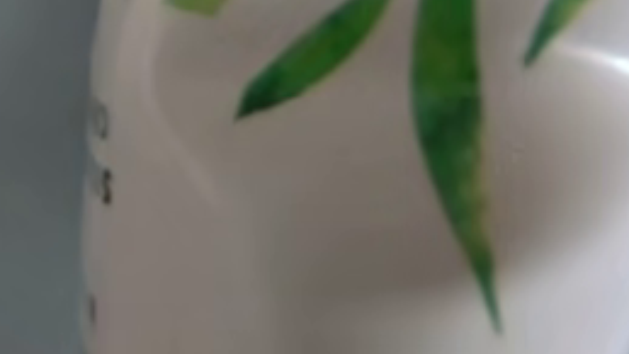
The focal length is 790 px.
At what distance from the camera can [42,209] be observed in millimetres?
104

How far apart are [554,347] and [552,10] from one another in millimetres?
42

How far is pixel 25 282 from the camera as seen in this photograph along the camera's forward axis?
10.6 cm

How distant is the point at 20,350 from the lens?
0.108 metres

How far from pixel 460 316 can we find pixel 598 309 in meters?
0.018

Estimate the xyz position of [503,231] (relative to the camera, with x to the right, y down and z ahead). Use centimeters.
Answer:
(2.3, 0.7, 10.0)

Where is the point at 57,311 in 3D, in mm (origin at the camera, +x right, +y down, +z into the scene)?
(-36, 19, 107)

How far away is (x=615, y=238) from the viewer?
102mm

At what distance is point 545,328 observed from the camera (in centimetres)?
10.3

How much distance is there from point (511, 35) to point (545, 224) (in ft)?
0.077

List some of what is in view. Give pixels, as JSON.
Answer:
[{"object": "white leaf-print pouch", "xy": [411, 272]}]

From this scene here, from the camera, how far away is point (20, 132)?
0.103m

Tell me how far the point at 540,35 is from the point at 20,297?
0.076 metres

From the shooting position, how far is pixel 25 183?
104 mm

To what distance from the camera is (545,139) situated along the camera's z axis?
9.9 cm
